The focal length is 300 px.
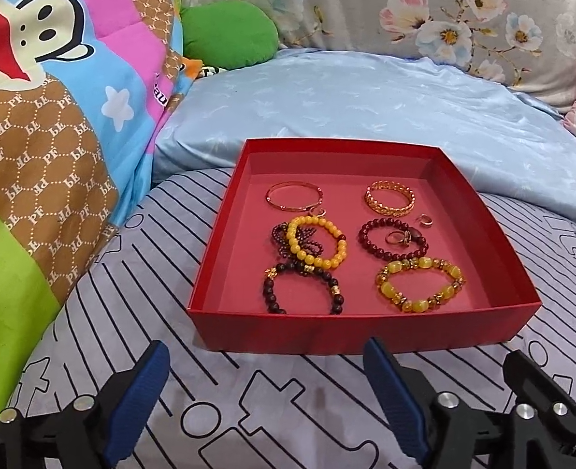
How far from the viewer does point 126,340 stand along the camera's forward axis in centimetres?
19.3

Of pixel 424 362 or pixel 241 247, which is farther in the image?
pixel 241 247

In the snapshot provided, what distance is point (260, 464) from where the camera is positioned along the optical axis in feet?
0.43

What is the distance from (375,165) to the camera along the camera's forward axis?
0.35 meters

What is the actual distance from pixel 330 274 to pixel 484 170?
28.2 centimetres

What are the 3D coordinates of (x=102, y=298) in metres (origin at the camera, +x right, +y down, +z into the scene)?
(-0.164, 0.054, 0.223)

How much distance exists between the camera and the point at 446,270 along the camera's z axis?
0.785 feet

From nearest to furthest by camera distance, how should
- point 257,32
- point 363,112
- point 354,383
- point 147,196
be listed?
point 354,383 < point 147,196 < point 363,112 < point 257,32

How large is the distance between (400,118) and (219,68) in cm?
59.1

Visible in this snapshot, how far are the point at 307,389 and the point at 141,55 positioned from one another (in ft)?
1.62

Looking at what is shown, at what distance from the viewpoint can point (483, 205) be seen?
0.783 feet

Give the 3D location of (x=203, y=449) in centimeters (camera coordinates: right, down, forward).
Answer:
(-4.8, 12.7, 13.8)

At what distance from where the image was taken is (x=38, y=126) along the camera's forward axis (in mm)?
207

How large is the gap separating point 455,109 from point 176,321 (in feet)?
2.11

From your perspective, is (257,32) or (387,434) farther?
(257,32)

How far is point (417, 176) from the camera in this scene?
0.36 m

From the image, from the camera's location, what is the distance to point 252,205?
318 mm

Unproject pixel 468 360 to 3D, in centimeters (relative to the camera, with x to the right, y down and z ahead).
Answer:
(13.6, 8.8, 17.5)

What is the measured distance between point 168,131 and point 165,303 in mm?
296

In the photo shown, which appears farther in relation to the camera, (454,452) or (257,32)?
(257,32)

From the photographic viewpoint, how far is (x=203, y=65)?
75.0 cm

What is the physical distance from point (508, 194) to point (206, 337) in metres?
0.42

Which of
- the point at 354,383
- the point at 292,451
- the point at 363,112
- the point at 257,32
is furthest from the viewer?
the point at 257,32
